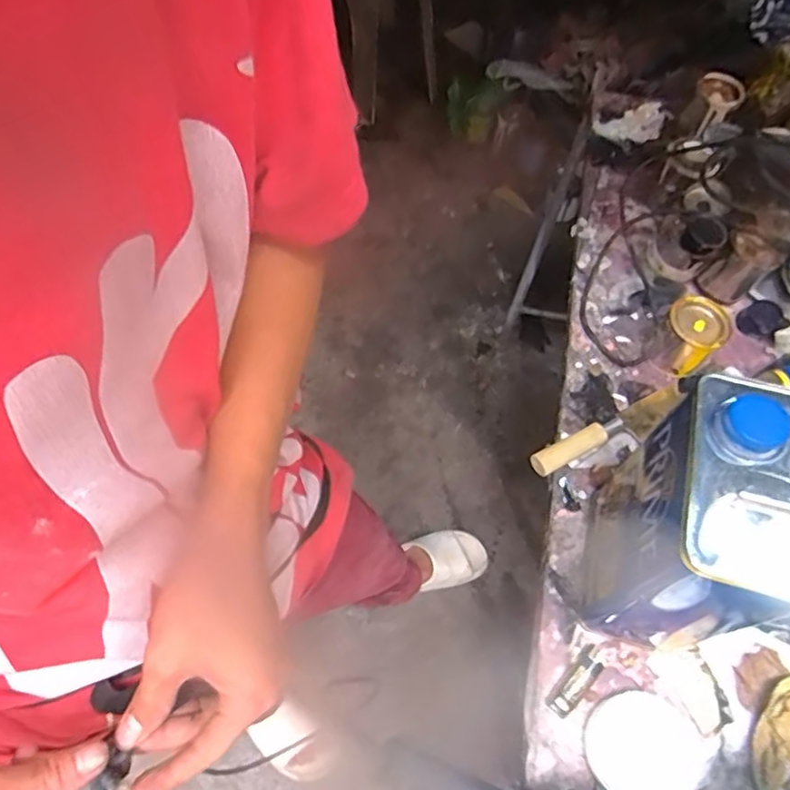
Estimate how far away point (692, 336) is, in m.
0.75
